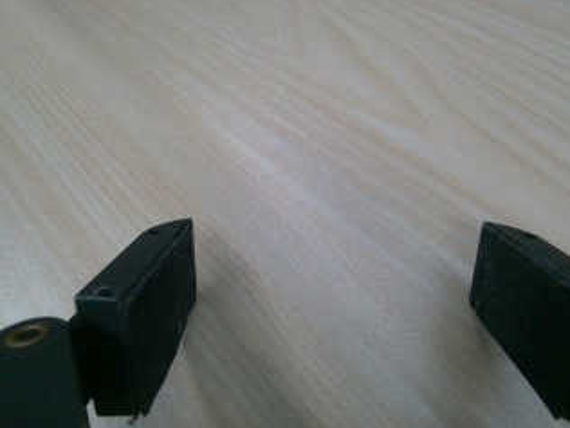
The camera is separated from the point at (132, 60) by 155 mm.
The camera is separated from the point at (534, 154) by 128 mm.
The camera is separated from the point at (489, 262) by 84 mm.
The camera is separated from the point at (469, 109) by 138 mm.
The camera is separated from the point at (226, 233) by 117 mm.
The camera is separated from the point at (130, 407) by 64 mm.
